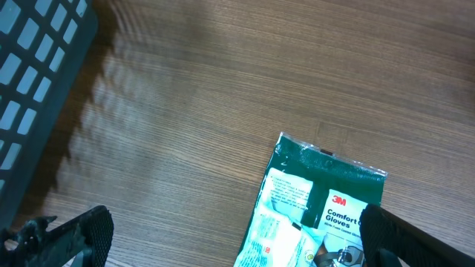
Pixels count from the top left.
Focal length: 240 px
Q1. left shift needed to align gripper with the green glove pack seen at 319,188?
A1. no

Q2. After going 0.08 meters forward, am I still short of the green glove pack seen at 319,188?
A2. yes

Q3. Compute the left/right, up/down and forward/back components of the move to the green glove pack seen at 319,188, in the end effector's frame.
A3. 0.093 meters right, 0.104 meters down, 0.150 meters forward

